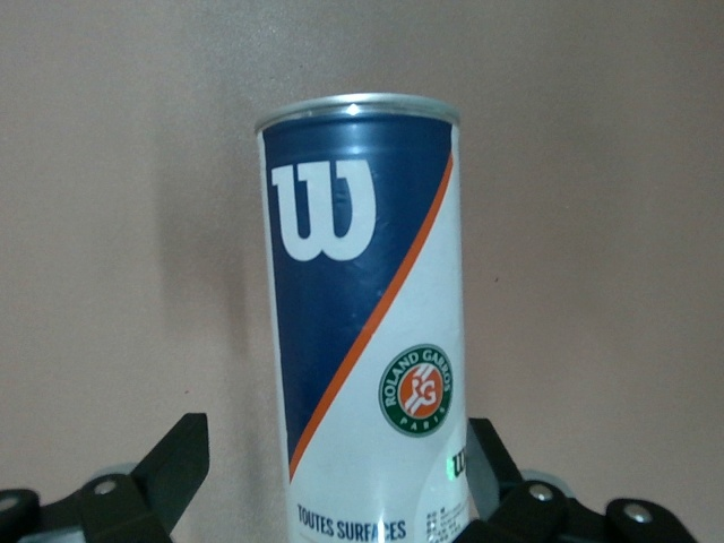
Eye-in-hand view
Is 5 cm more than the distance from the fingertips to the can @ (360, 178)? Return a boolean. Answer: false
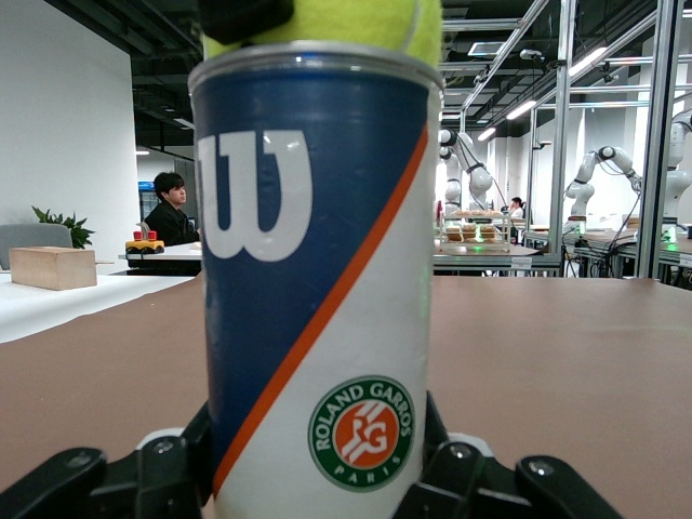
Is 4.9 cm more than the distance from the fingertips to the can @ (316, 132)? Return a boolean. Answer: false
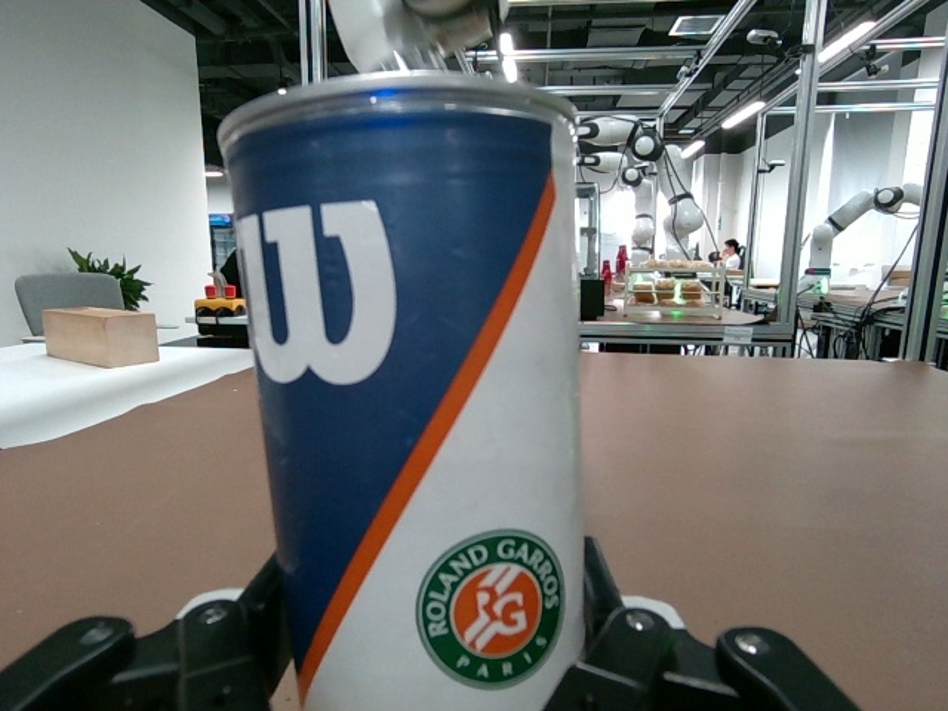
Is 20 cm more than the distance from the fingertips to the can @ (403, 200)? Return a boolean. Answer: true
